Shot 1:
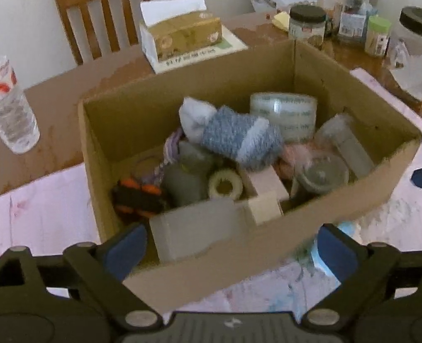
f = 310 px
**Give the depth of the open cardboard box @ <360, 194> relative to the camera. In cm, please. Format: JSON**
{"value_cm": 24.9}

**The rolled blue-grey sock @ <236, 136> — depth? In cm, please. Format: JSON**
{"value_cm": 29.7}

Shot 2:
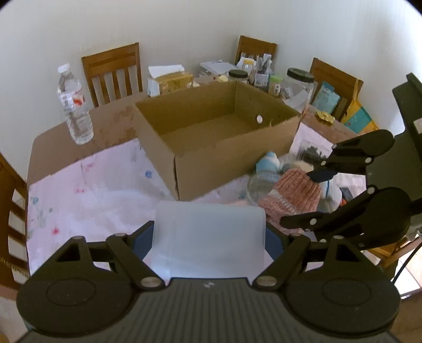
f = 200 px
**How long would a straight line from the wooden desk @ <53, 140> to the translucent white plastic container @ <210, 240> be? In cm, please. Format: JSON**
{"value_cm": 61.5}

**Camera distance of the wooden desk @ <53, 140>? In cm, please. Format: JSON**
{"value_cm": 46.6}

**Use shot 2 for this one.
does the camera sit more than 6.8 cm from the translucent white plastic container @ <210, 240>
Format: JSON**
{"value": true}

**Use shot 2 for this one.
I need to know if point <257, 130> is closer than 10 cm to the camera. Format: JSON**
{"value": false}

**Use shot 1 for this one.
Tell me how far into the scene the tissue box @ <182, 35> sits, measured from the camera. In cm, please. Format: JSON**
{"value_cm": 50.4}

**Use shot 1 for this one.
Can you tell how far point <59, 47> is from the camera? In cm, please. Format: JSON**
{"value_cm": 111.7}

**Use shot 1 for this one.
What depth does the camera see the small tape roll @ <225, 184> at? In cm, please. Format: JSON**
{"value_cm": 35.3}

